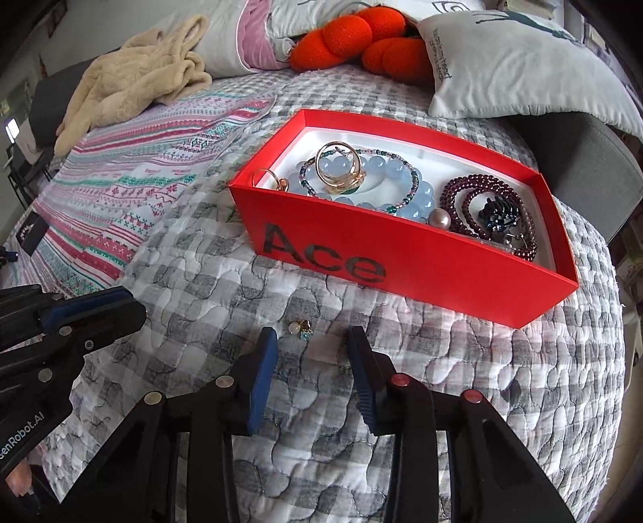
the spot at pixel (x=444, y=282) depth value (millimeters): 108
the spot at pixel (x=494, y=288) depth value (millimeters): 95
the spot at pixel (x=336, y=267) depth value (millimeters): 134
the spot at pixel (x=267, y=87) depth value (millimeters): 510
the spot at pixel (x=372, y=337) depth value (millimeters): 122
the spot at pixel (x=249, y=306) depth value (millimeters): 135
